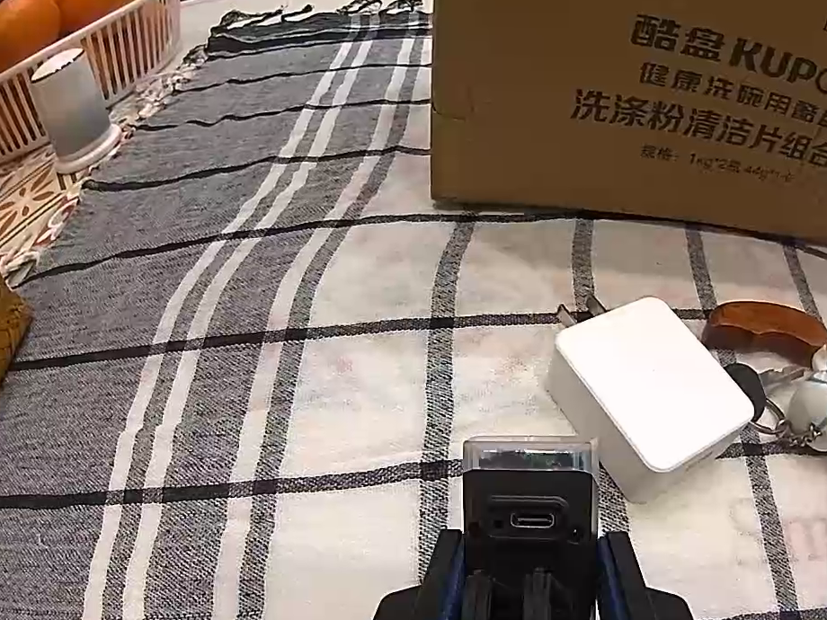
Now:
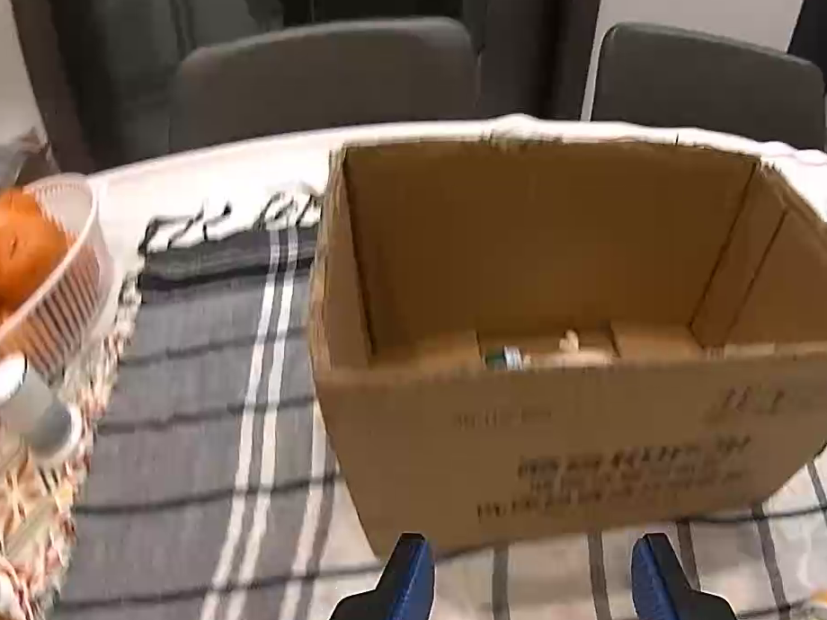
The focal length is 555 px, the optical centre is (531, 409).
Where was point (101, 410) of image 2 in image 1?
[143, 121]
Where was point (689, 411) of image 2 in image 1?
out of view
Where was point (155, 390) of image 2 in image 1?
[209, 103]
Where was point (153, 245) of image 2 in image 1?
[228, 26]
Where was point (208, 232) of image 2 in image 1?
[287, 19]
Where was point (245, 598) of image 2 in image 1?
[258, 242]
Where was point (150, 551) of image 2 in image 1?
[159, 211]
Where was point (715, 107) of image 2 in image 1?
hidden
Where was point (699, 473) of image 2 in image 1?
[817, 132]
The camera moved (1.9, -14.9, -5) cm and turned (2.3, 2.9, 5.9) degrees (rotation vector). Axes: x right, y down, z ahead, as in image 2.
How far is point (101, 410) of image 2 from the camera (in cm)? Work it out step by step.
Same point in image 1: (143, 121)
Lens distortion: too large to triangulate
Depth by eye: about 29.9 cm
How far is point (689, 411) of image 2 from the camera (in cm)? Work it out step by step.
Same point in image 1: out of view, so can't triangulate
Depth by eye: about 19.6 cm
